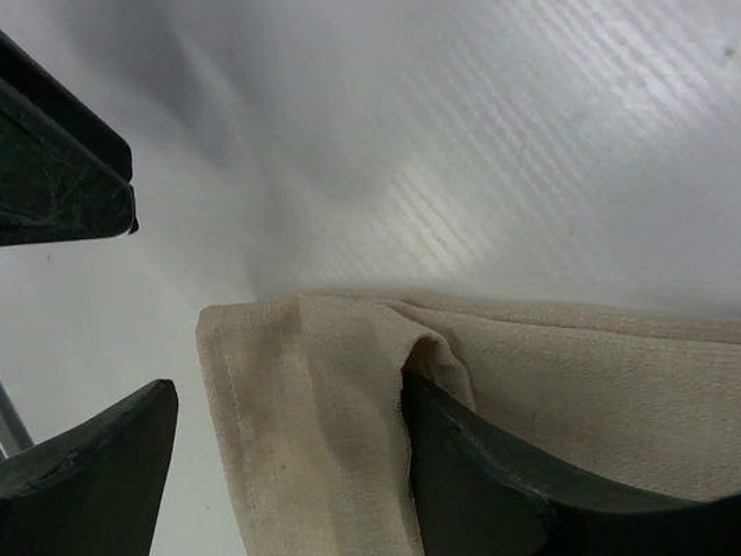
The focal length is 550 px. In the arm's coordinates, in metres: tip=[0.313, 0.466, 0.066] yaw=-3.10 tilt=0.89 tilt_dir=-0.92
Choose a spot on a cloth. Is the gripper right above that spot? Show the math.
Cloth: pixel (633, 396)
Spot straight below the gripper: (322, 372)
Gap right in the picture ≈ 0.079 m
Gap up in the picture ≈ 0.005 m, after correcting for the viewing angle (in raw pixels, the point is below the landing spot)
Picture right, in the arm's axes = (cos(yaw), sin(yaw)) = (cos(-3.10), sin(-3.10)) = (-0.999, -0.042)
Picture up, in the arm's axes = (-sin(yaw), cos(yaw)) = (0.042, -0.999)
Move = gap right * picture right + gap up * picture up = 0.079 * (-0.999, -0.042) + 0.005 * (0.042, -0.999) = (-0.079, -0.008) m
New position = tip + move = (0.313, 0.466) + (-0.079, -0.008) = (0.234, 0.458) m
Distance to move = sqrt((-0.079)^2 + (-0.008)^2) = 0.079 m
Lined up (within 0.02 m)? 0.079 >= 0.02, so no
